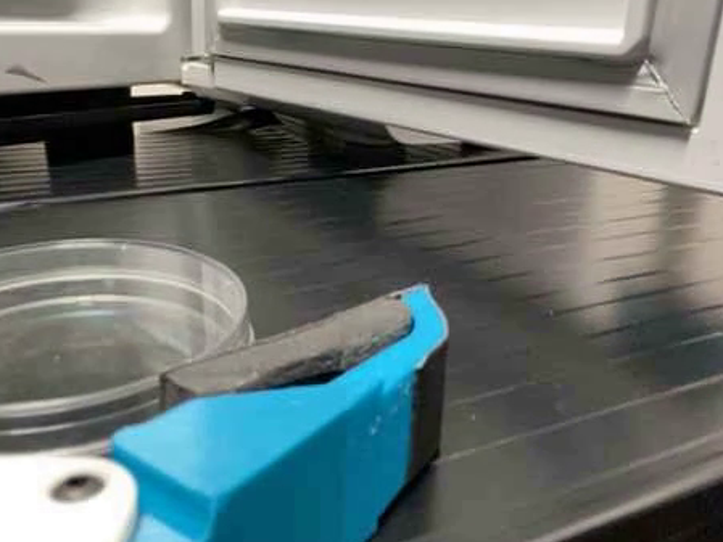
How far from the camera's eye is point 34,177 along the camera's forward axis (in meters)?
0.388

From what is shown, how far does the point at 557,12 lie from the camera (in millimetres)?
278

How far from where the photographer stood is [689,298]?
27.2 cm

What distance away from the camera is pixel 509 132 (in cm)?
30.5

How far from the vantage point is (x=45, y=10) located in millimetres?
573

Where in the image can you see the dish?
(33, 336)

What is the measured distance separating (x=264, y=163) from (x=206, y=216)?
12.2cm

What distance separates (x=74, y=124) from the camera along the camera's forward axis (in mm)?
429

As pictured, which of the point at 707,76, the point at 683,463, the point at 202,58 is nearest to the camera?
the point at 683,463

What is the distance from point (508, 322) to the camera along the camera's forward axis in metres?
0.243

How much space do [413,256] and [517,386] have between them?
104 millimetres

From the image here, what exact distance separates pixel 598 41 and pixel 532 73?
0.033 meters

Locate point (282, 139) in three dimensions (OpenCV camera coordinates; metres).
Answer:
(-0.058, -0.098, 0.528)

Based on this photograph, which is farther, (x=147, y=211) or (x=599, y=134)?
(x=147, y=211)

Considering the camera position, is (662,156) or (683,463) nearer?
(683,463)

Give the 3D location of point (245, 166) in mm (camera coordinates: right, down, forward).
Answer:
(-71, -64, 439)

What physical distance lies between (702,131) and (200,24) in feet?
1.094

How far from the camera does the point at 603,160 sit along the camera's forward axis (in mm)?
272
